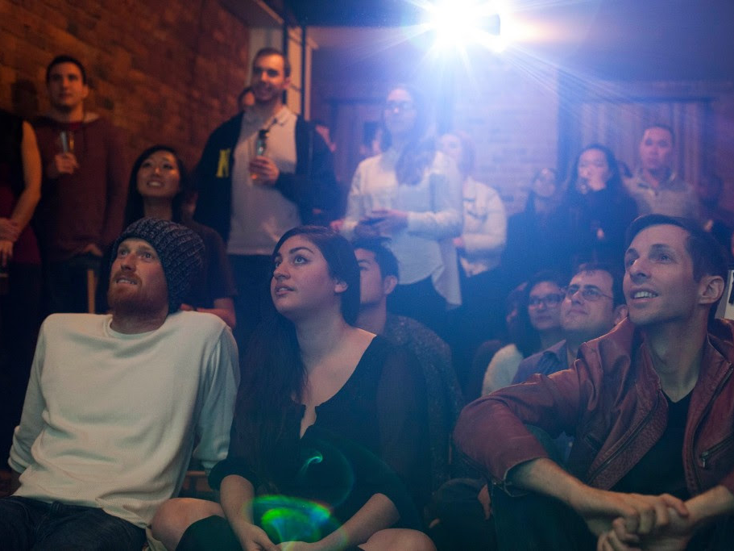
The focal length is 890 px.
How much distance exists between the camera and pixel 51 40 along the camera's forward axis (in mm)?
5320

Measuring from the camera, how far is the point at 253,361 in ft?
9.01

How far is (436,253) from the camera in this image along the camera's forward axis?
427 cm

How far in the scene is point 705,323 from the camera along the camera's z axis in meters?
2.43

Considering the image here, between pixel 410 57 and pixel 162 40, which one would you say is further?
pixel 410 57

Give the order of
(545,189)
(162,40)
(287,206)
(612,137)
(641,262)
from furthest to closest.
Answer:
(612,137) → (162,40) → (545,189) → (287,206) → (641,262)

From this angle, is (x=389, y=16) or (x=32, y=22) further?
(x=389, y=16)

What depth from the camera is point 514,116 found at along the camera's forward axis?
30.2 feet

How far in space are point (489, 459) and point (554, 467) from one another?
172 millimetres

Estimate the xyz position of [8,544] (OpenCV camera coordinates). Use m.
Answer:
(-0.97, 0.73, 2.41)

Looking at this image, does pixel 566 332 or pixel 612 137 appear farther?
pixel 612 137

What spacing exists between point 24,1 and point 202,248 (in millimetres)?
2745

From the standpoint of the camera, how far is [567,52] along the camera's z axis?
939 cm

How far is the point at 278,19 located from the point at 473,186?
3779 millimetres

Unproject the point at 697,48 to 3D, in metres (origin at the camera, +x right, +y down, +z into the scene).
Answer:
(3.32, -2.29, 8.96)

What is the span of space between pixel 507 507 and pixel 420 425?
0.41 m

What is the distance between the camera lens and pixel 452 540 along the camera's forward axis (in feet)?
9.63

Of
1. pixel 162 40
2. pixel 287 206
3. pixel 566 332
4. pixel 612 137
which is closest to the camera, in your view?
pixel 566 332

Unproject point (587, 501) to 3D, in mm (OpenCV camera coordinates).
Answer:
(514, 525, 2073)

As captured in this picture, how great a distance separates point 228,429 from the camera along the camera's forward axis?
288cm

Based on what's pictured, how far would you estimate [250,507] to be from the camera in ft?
8.34

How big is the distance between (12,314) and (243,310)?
113 centimetres

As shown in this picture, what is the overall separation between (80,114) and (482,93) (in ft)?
17.2
